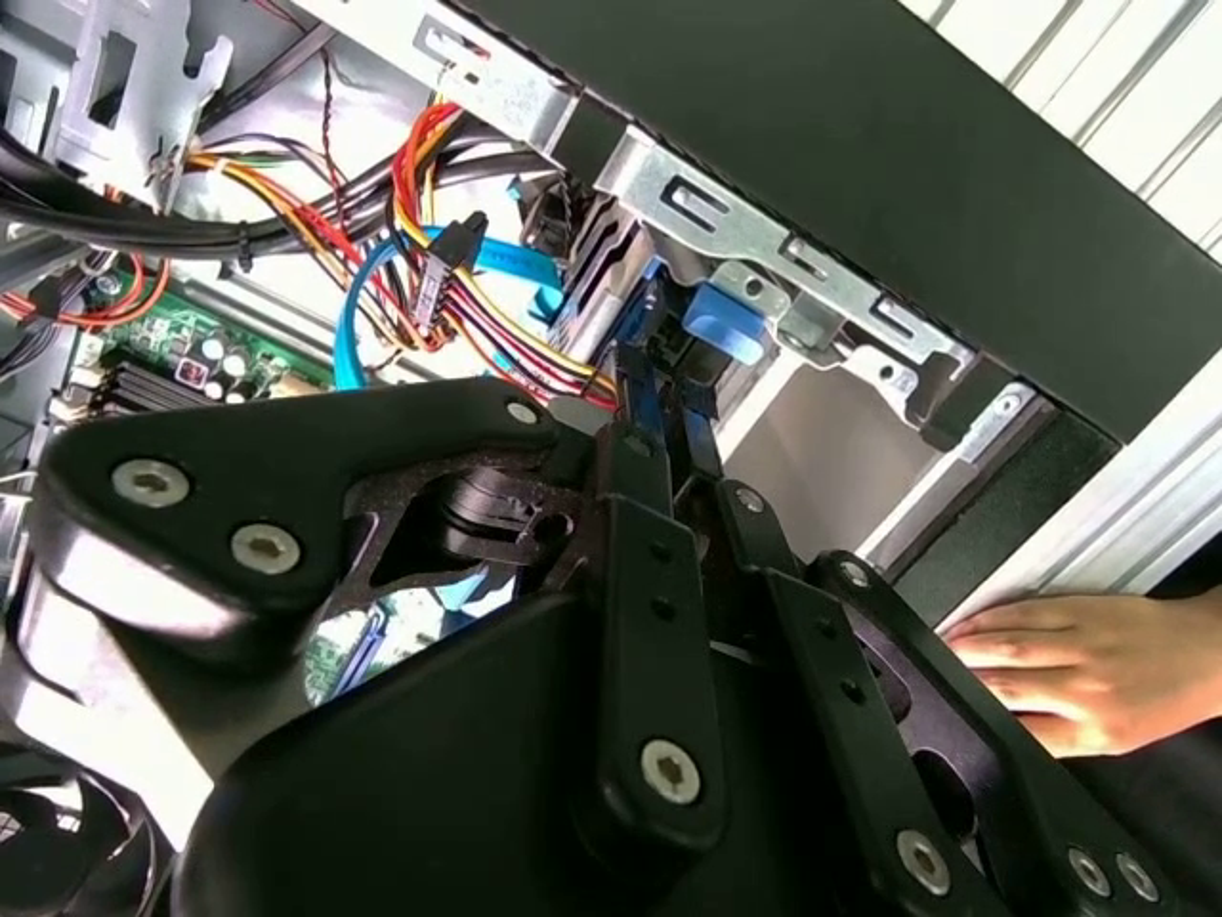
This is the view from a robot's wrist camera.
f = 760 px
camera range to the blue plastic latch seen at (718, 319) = 6.0 in
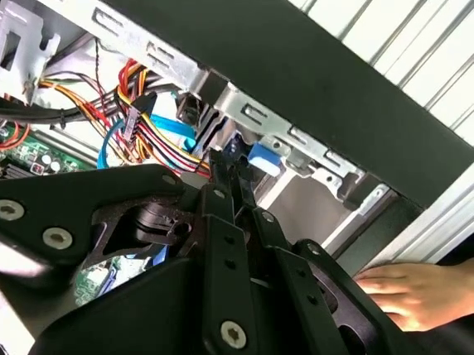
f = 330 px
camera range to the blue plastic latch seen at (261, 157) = 6.4 in
